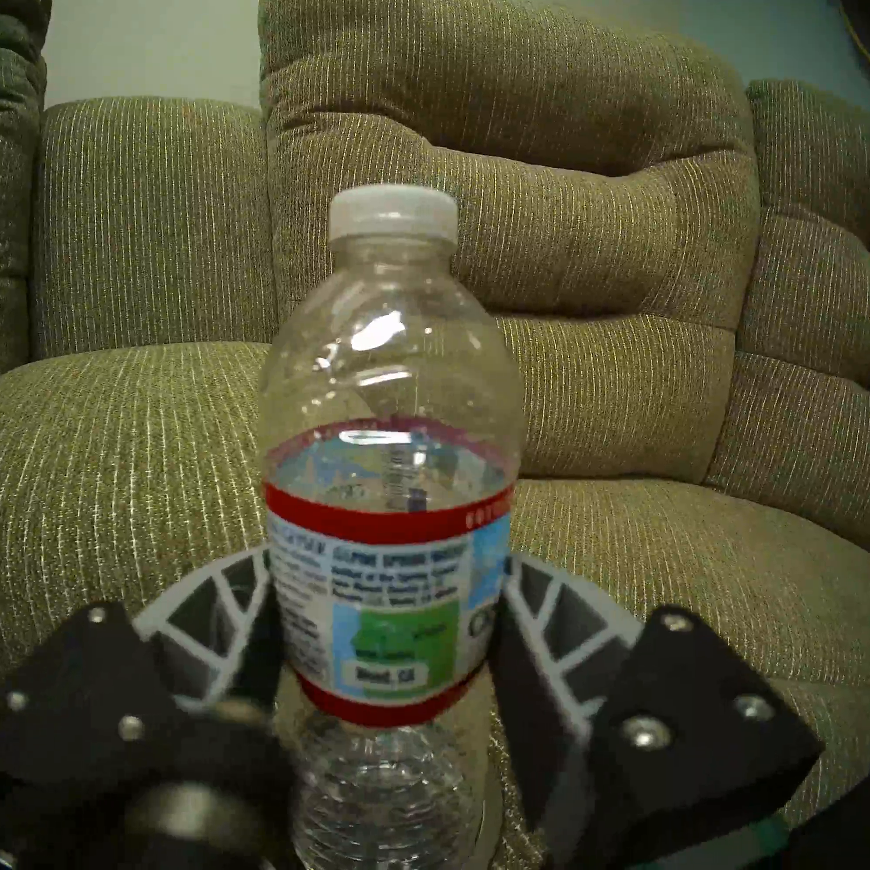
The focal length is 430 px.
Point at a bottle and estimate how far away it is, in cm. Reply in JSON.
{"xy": [389, 391], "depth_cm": 7.2}
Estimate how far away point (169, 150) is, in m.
0.478
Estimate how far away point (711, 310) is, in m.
0.497
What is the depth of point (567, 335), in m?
0.524
